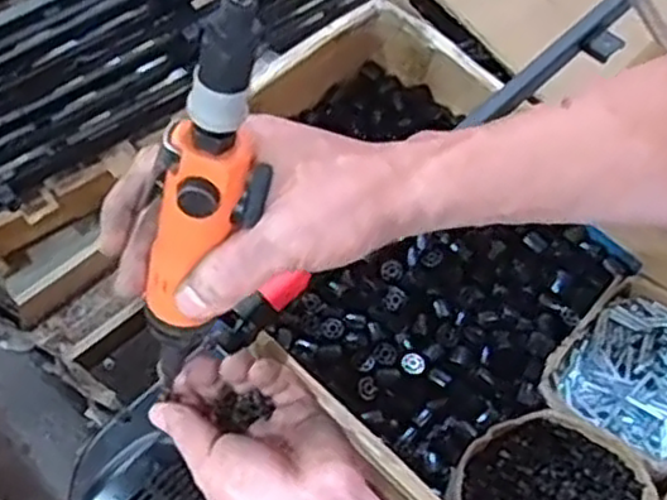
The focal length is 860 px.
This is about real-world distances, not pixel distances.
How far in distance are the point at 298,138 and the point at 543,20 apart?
1.933 feet

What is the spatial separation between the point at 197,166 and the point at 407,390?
0.464m

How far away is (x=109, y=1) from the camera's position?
147.8 centimetres

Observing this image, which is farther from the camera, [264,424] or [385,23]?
[385,23]

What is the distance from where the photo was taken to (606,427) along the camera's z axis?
30.29 inches

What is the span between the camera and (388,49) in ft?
2.973

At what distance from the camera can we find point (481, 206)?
0.428 metres

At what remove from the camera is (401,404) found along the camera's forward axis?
31.04 inches

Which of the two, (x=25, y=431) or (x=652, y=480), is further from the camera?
(x=652, y=480)

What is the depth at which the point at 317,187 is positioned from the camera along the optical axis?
408 millimetres

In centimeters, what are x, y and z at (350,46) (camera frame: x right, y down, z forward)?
(1.6, -21.4, 92.2)

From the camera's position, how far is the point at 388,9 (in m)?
0.859

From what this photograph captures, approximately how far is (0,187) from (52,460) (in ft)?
3.370

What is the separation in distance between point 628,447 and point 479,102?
347mm

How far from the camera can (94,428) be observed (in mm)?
639

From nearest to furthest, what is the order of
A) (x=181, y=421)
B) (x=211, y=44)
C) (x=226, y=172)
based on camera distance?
(x=211, y=44) < (x=226, y=172) < (x=181, y=421)

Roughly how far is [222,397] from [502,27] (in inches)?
22.10

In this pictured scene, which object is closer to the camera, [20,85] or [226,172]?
[226,172]

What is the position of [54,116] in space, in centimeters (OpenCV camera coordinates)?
(-52.4, -24.9, 159.3)

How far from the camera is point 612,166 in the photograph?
1.402 ft

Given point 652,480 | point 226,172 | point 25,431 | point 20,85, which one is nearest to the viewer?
point 226,172

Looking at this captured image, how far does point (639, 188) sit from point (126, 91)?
1.423 metres

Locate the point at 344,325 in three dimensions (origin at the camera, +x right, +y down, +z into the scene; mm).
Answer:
(9, 72, 813)
